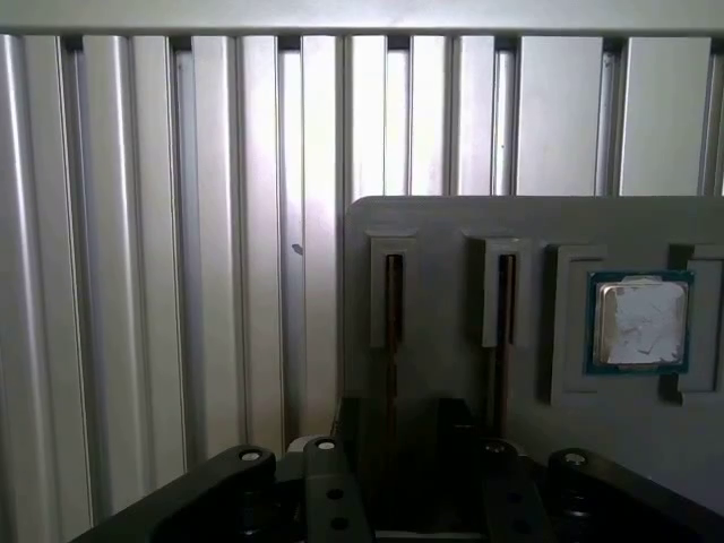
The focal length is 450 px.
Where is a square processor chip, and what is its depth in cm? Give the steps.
Pixel: (637, 321)
Opposite edges: (638, 372), (640, 272)
Span in the image = √((640 − 638)² + (372 − 272)²) = 100 px
Real span ≈ 3.5 cm
Depth = focal length × real span ÷ span in the image = 450 × 3.5 ÷ 100 = 15.8 cm
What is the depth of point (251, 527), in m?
0.10
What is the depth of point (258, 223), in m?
0.17
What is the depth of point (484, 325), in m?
0.14
